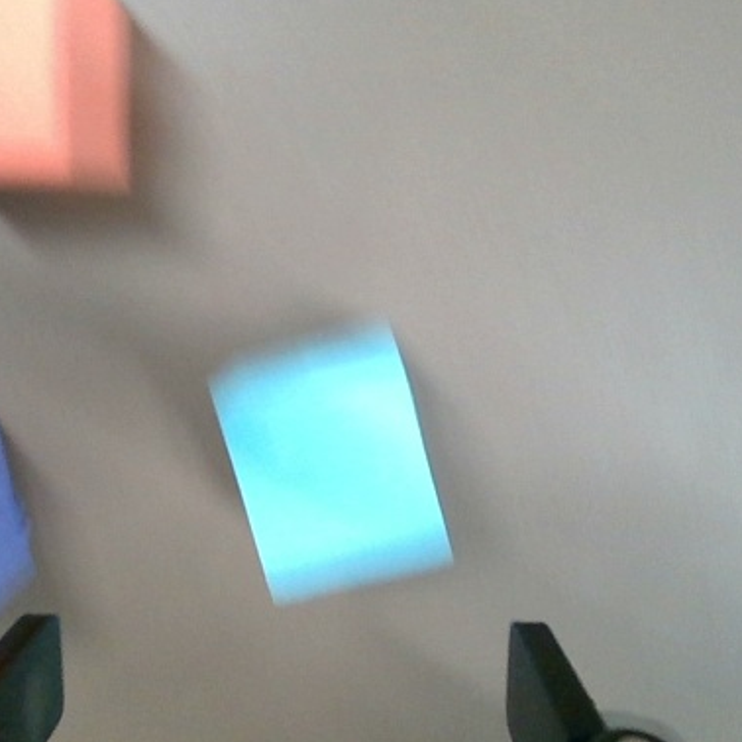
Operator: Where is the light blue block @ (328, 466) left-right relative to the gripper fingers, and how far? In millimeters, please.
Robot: right 9 mm
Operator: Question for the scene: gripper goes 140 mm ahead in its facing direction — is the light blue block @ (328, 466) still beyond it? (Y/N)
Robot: N
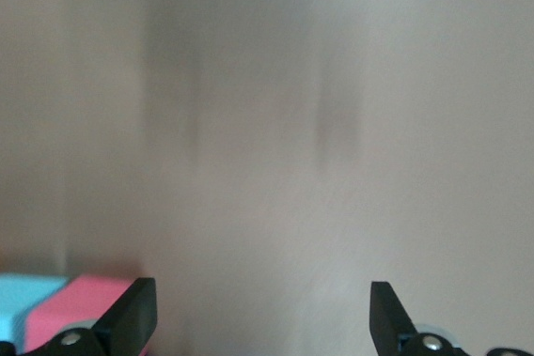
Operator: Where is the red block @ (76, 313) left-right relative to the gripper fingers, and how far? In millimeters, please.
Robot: left 134 mm
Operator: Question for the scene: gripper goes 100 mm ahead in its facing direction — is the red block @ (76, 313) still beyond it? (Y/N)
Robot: N
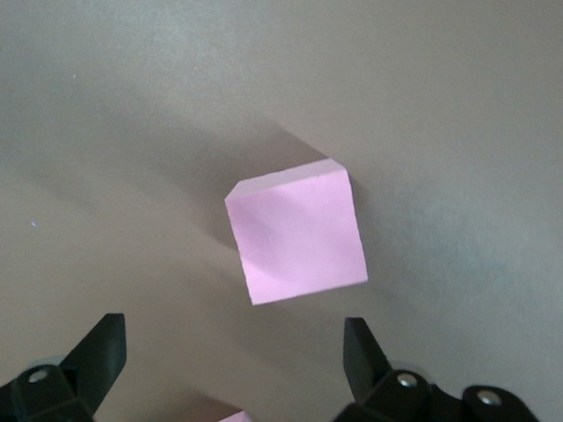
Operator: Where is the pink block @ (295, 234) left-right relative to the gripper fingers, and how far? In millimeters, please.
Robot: right 29 mm
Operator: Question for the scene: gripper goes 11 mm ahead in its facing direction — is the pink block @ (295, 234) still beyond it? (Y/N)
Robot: Y
